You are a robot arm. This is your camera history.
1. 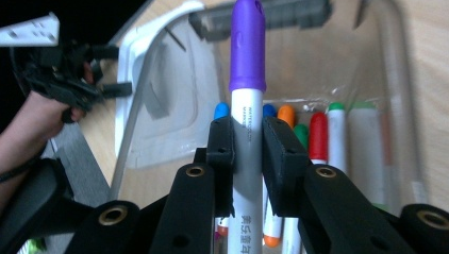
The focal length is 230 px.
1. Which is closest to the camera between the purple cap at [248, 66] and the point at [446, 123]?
the purple cap at [248, 66]
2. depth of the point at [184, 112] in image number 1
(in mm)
roughly 299 millimetres
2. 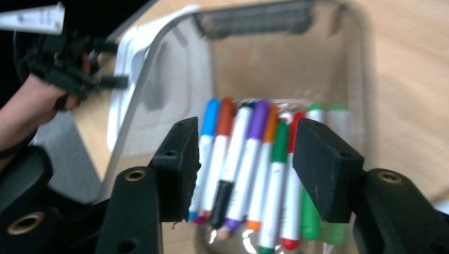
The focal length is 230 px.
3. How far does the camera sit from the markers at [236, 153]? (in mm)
roughly 250 millimetres
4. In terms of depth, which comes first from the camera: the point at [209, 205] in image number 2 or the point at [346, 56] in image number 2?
the point at [346, 56] in image number 2
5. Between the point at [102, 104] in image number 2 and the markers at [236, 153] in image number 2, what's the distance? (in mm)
roughly 260 millimetres
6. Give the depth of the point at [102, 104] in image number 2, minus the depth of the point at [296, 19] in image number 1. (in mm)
227 millimetres
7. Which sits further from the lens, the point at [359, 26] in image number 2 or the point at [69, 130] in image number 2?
the point at [69, 130] in image number 2
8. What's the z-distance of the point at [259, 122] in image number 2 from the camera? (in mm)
roughly 244 millimetres
